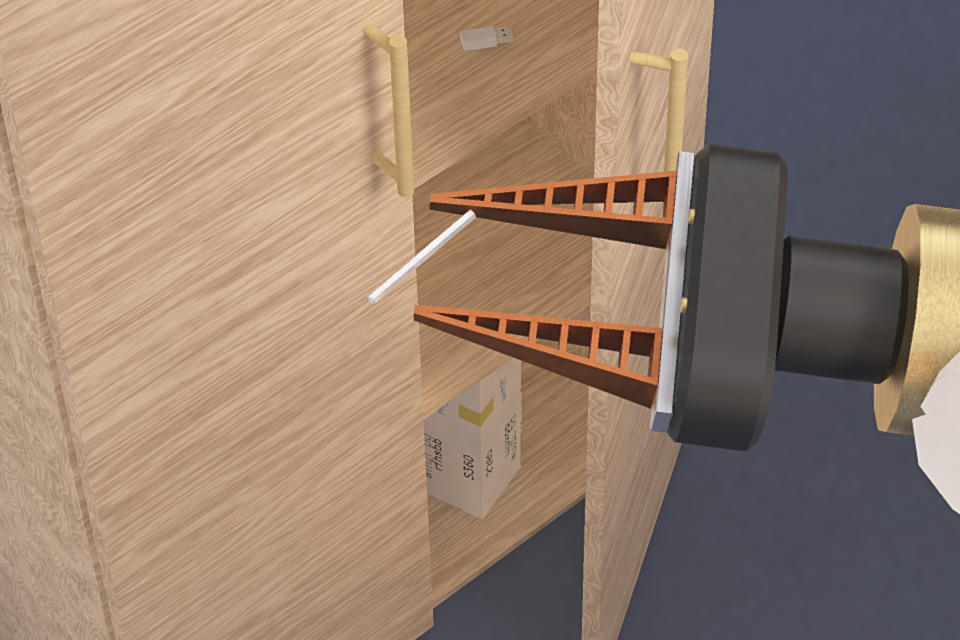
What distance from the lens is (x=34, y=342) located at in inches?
64.47

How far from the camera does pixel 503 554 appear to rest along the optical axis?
2218mm

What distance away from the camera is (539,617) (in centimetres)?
218.1

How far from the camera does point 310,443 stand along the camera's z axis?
1.874 m

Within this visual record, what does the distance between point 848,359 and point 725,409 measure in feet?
0.161

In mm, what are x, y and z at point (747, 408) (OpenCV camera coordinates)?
(85, 28, 836)

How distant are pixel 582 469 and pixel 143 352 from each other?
2.231 feet

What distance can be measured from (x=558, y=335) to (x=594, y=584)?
115.4cm

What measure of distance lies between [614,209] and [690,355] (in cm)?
84.9

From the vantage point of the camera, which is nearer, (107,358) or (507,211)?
(507,211)

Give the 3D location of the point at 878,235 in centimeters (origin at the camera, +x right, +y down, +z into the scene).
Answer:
(37.3, -7.9, 245.4)

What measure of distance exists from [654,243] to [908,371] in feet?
0.333

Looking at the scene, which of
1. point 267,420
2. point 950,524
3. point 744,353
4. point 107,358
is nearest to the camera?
point 744,353

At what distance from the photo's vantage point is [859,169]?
2.510 m

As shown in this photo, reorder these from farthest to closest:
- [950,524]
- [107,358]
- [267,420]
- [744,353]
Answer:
[950,524]
[267,420]
[107,358]
[744,353]

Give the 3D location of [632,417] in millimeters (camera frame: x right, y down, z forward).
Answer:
(114, 73, 1964)

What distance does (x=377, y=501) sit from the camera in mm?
1989

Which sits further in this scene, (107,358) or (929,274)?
(107,358)

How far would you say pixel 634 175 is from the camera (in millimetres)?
885

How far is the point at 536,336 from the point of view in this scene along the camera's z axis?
866 mm

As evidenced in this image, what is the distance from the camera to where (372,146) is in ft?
5.619

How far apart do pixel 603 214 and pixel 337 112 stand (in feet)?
2.637
